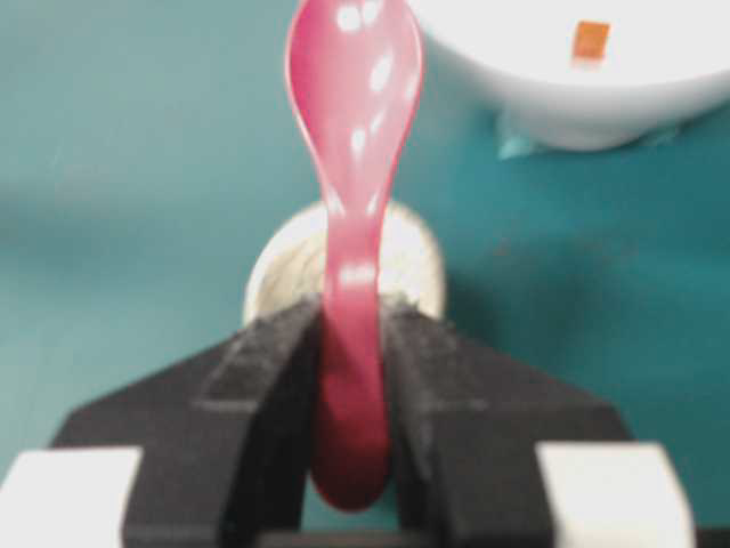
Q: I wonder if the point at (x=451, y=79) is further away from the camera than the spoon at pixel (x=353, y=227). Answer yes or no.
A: yes
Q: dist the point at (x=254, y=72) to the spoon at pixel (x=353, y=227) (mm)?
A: 213 millimeters
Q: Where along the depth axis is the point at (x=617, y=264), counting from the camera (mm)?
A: 260 millimeters
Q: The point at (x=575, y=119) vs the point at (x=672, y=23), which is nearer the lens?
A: the point at (x=575, y=119)
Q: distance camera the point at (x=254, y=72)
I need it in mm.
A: 348 millimeters
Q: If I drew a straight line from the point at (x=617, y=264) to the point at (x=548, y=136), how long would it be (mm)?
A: 52 millimeters
